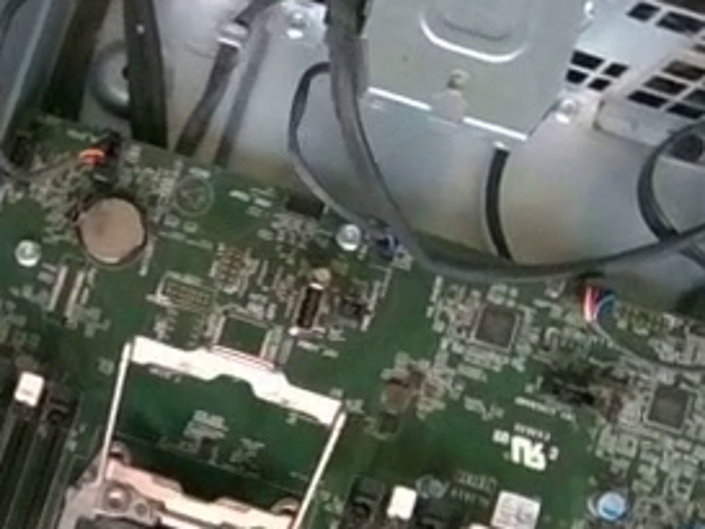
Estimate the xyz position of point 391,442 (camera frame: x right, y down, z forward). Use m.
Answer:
(0.012, 0.055, 0.318)

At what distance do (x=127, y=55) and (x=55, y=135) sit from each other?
0.04 meters

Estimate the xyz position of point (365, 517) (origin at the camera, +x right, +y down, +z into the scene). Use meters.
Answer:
(0.004, 0.075, 0.304)

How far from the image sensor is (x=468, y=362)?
0.33 m

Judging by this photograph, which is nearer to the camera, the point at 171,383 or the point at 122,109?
the point at 171,383

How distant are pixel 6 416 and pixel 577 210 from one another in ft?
0.64

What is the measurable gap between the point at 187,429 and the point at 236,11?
142mm

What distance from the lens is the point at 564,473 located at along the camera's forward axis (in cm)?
32.4

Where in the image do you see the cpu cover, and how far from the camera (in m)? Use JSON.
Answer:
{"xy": [215, 390], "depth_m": 0.314}

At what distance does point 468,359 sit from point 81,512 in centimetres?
12.8

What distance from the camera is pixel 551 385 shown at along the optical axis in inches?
12.85

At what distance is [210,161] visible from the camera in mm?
341

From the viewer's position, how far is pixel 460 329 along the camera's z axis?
326 millimetres

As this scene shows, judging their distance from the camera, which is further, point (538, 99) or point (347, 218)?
point (347, 218)

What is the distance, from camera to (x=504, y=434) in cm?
32.3

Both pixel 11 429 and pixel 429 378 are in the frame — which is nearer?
pixel 11 429

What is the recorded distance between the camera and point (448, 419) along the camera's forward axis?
0.32m

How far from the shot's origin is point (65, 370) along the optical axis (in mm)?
309
